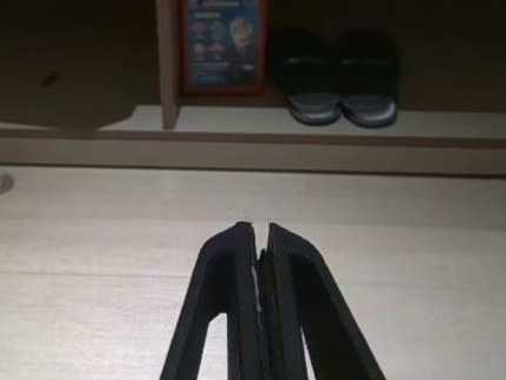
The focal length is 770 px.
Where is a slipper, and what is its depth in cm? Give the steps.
Location: (369, 65)
Edges: (339, 79), (399, 79)
Apparent size = 399 - 339 = 60 px
Physical size ≈ 9.8 cm
Distance = focal length · physical size / apparent size = 770 · 9.8 / 60 = 125.8 cm
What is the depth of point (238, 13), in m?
1.179
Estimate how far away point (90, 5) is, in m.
1.508
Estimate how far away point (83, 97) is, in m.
1.280
